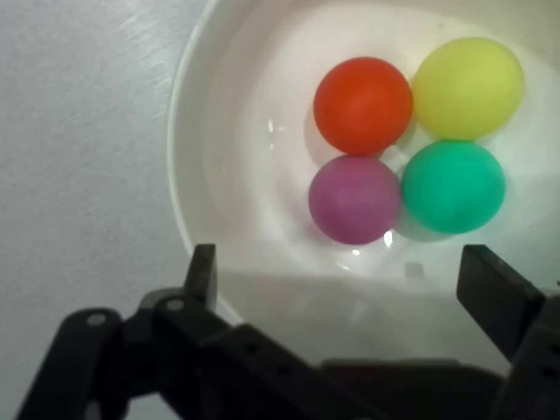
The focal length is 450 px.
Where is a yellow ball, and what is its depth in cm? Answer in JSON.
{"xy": [468, 85], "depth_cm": 17.0}
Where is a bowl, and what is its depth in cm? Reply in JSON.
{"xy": [247, 115], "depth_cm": 18.9}
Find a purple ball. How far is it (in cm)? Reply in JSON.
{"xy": [356, 198], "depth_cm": 18.0}
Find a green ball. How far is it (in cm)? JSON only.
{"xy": [454, 187], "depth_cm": 17.7}
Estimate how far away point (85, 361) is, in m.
0.094
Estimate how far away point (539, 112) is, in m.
0.192
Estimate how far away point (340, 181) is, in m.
0.184
